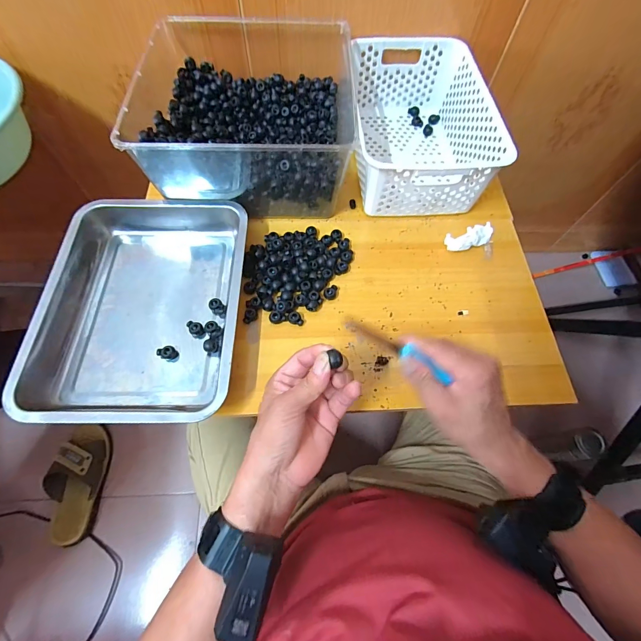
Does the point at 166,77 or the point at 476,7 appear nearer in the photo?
the point at 476,7

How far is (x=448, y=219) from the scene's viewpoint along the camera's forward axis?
1.799 feet

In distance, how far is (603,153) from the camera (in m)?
0.841

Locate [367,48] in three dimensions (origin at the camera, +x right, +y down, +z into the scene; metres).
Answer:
(0.079, -0.460, 0.575)

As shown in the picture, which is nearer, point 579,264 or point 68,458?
point 68,458

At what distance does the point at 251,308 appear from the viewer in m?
0.461

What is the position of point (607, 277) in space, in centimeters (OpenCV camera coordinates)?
(91.1, -13.5, 107.8)

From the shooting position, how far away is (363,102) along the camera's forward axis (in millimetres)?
646

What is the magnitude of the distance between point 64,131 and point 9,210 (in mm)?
639

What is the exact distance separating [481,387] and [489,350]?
17.0 centimetres

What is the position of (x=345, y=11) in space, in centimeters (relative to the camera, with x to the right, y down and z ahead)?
(4.0, -49.2, 54.2)

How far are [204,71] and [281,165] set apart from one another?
25.7 cm

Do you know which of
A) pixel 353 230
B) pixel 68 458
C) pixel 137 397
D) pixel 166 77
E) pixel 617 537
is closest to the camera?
pixel 617 537

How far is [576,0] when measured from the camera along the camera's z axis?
53.3cm

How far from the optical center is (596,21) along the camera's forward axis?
55.5 centimetres

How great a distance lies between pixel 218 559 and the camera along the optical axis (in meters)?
0.276

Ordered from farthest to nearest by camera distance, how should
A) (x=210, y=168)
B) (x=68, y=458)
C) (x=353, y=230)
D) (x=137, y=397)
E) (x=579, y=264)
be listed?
1. (x=579, y=264)
2. (x=68, y=458)
3. (x=353, y=230)
4. (x=210, y=168)
5. (x=137, y=397)

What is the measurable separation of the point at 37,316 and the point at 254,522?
0.362m

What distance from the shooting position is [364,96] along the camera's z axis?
63.8 centimetres

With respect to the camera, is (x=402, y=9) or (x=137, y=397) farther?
(x=402, y=9)

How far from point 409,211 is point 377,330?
20.4cm

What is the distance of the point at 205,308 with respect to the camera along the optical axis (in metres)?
0.467

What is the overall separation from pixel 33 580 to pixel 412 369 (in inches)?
37.66
